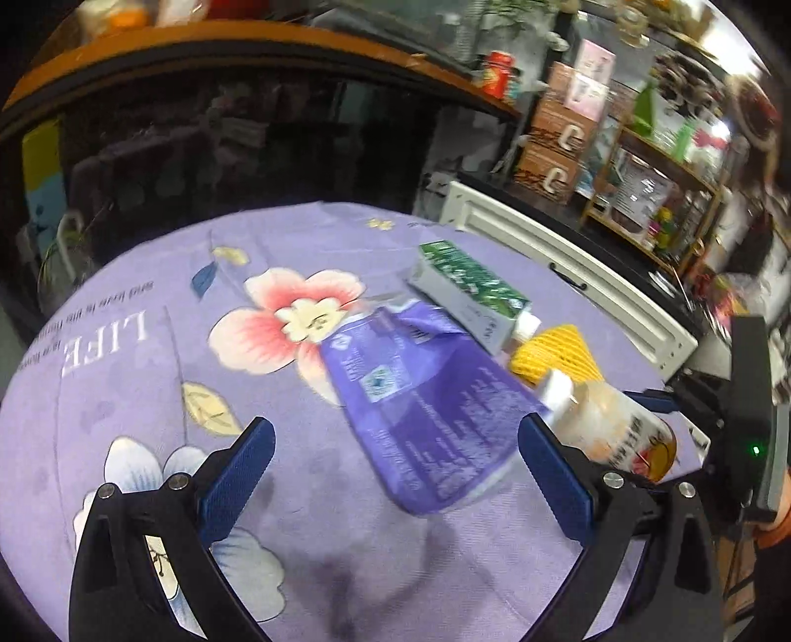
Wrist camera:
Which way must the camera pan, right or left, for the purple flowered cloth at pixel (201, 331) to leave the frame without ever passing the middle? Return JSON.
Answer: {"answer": "right"}
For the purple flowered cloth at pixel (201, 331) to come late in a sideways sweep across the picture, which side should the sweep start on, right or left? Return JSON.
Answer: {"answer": "right"}
